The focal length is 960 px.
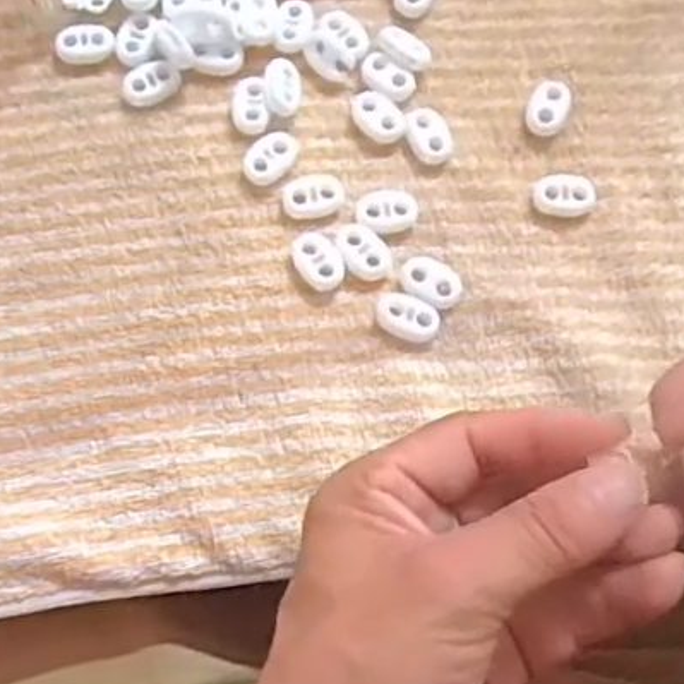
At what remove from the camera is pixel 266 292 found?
340 mm

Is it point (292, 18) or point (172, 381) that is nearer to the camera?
point (172, 381)

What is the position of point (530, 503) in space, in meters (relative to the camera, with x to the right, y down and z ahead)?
(0.048, 0.041, 0.249)

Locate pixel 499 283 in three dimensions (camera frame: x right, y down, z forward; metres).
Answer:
(0.056, -0.021, 0.346)

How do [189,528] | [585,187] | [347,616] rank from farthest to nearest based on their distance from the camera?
[585,187], [189,528], [347,616]

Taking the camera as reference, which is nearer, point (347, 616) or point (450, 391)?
point (347, 616)

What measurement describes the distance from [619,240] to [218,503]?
0.566ft

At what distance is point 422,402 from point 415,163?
0.298ft

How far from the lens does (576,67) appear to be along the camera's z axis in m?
0.37

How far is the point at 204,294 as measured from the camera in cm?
34.0

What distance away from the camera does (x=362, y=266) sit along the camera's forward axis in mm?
342

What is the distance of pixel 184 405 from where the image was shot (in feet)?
1.08

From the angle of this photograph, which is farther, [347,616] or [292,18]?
[292,18]

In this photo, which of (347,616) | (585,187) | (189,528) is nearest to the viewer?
(347,616)

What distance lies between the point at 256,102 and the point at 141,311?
90 millimetres

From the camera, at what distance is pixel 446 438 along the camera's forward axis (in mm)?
275

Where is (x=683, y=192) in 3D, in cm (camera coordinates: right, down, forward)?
(12.7, -5.6, 36.1)

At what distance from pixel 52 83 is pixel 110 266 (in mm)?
79

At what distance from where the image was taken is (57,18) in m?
0.36

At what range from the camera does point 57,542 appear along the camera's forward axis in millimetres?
310

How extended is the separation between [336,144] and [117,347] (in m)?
0.11

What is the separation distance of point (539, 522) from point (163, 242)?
0.561 ft

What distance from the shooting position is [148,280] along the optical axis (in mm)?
340
